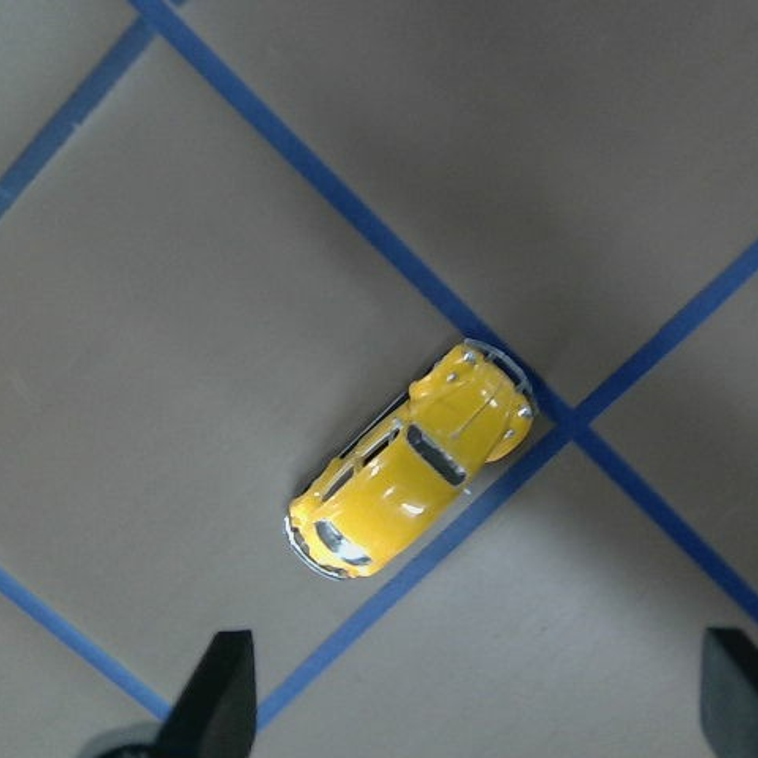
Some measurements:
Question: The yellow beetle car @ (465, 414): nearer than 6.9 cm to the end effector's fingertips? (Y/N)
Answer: N.

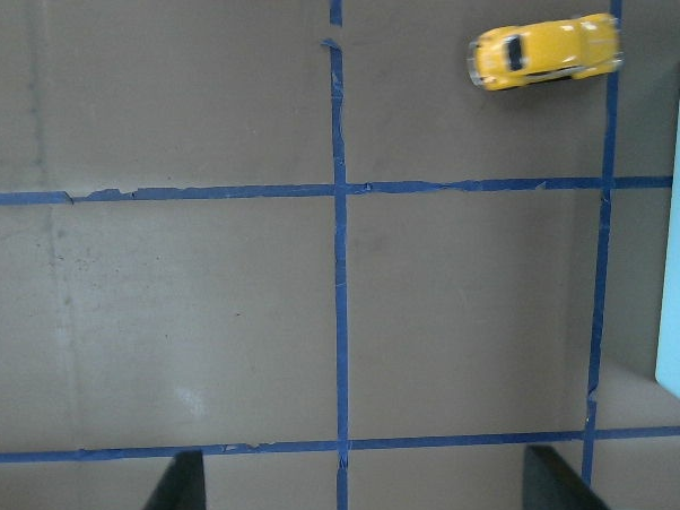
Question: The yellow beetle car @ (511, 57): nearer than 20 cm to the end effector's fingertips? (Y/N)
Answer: N.

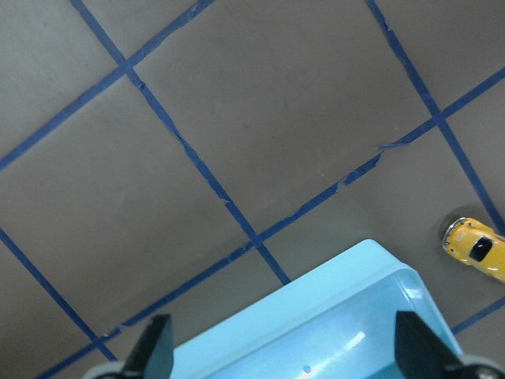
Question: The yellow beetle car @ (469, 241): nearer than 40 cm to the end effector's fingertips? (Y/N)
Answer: Y.

